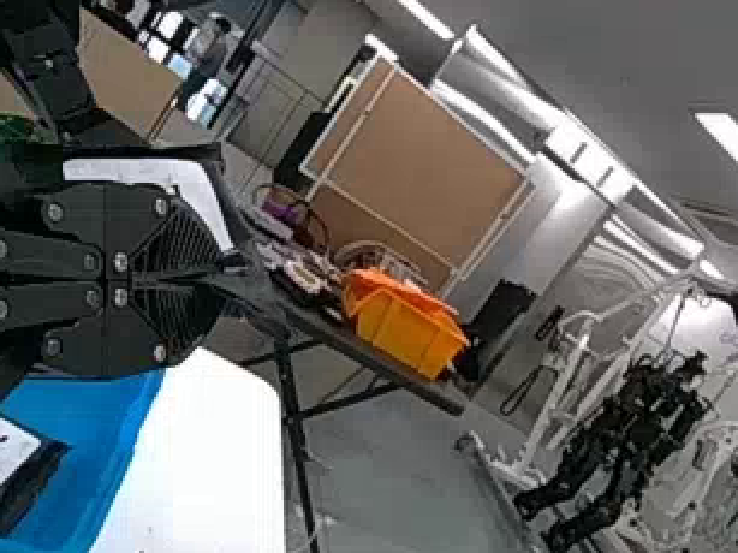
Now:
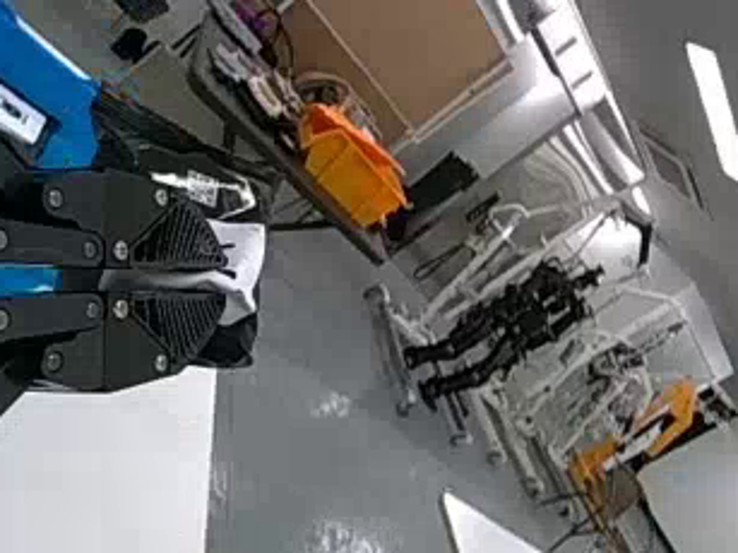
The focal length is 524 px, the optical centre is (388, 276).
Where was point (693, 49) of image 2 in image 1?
[705, 117]
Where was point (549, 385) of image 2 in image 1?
[693, 500]
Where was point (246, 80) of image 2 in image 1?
[281, 266]
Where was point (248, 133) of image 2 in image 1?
[288, 313]
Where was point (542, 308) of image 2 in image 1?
[651, 414]
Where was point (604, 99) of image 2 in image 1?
[634, 187]
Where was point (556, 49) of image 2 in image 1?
[570, 157]
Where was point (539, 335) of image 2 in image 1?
[660, 445]
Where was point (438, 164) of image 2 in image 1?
[491, 294]
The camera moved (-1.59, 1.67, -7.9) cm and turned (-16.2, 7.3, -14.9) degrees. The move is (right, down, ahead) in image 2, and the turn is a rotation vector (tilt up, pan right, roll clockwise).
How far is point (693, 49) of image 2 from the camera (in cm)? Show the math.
In image 1: (705, 117)
Lens distortion: small
Corrected for the turn = (705, 117) rotated by (16.2, -7.3, 14.9) degrees = (698, 44)
Shift in x = 698 - 693 = 5 px, too small to triangulate
Depth by eye: about 331.7 cm
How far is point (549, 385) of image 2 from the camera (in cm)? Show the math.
In image 1: (693, 500)
Lens distortion: small
Corrected for the turn = (693, 500) rotated by (16.2, -7.3, 14.9) degrees = (549, 386)
Shift in y = 386 - 385 = 1 px, too small to triangulate
Depth by eye: about 483.7 cm
